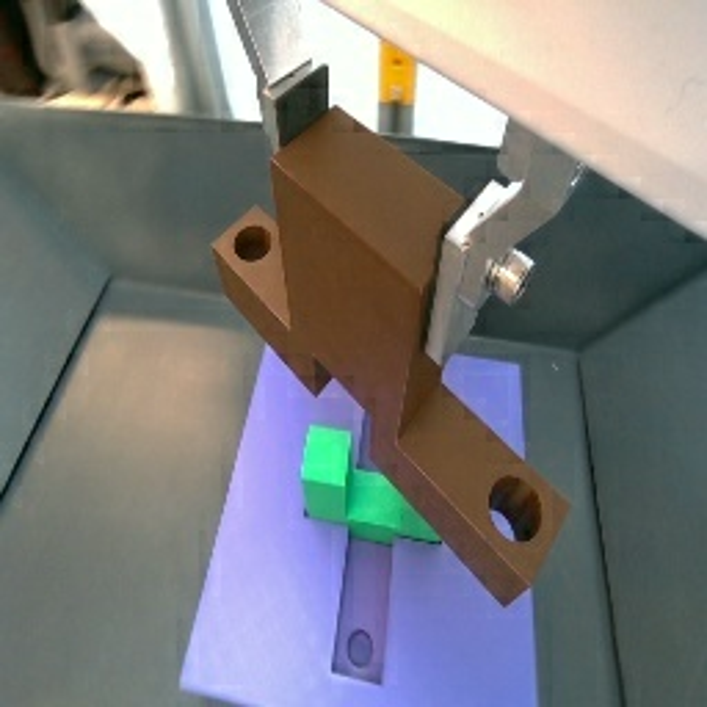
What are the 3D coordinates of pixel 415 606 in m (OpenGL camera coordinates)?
(0.048, -0.131, -0.296)

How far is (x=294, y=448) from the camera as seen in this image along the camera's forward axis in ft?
1.15

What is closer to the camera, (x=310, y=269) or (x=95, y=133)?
(x=310, y=269)

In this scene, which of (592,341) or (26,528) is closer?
(26,528)

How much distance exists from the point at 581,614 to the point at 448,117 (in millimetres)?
350

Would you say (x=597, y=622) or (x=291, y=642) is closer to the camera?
(x=291, y=642)

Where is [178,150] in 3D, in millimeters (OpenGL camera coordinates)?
(-158, 144, -404)

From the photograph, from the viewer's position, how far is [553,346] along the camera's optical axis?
45.1 cm

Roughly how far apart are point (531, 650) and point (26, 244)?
1.765 ft

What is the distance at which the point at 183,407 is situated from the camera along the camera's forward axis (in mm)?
430

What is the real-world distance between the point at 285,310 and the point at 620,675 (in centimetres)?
32.8

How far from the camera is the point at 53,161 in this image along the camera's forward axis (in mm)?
431

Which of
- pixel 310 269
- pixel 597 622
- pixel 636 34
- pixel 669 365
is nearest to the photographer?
pixel 636 34

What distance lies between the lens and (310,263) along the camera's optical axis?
5.81 inches

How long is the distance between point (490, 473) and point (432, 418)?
0.089 feet

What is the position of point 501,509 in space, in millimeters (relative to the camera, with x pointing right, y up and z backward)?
(67, -50, -184)

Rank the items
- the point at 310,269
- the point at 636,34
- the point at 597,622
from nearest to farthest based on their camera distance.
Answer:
1. the point at 636,34
2. the point at 310,269
3. the point at 597,622

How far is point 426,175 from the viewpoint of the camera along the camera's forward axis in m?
0.13

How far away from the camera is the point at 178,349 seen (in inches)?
18.21

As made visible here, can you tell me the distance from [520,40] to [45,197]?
0.53 metres

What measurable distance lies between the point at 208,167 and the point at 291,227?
11.93 inches

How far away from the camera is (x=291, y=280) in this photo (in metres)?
0.17

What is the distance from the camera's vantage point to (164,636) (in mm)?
339
